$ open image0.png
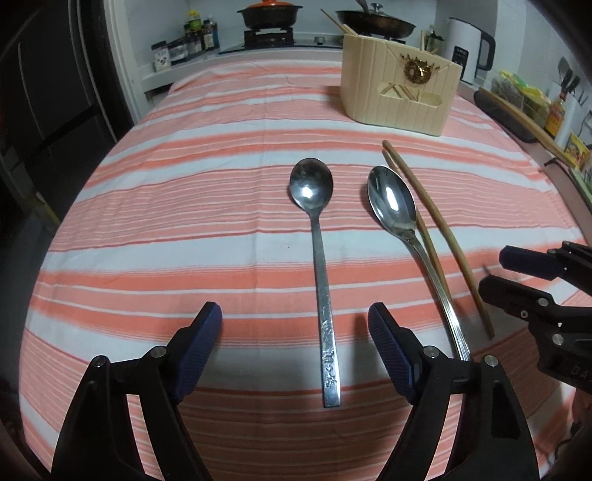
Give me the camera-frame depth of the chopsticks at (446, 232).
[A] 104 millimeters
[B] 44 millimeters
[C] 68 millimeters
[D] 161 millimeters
[D] 161 millimeters
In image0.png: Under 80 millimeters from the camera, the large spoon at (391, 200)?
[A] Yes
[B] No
[B] No
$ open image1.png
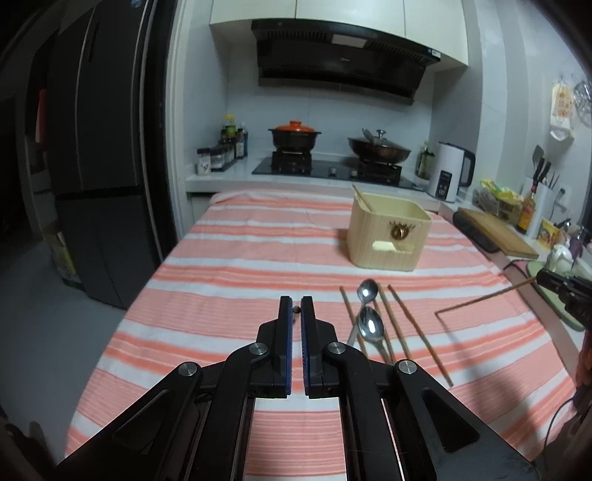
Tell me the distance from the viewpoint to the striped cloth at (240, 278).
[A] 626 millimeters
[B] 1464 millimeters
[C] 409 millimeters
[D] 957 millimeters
[C] 409 millimeters
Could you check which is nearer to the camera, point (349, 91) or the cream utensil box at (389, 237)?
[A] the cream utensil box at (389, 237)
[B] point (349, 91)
[A] the cream utensil box at (389, 237)
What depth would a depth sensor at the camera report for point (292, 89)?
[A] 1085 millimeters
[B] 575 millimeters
[A] 1085 millimeters
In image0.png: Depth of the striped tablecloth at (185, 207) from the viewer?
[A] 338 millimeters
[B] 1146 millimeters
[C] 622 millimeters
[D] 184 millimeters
[D] 184 millimeters
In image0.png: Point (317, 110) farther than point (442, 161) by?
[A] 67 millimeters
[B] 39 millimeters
[A] 67 millimeters
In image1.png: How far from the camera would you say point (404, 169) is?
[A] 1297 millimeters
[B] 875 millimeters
[A] 1297 millimeters
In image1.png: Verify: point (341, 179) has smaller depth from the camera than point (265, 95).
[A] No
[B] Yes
[B] Yes
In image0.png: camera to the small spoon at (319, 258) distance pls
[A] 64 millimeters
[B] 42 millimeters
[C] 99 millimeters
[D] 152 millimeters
[D] 152 millimeters
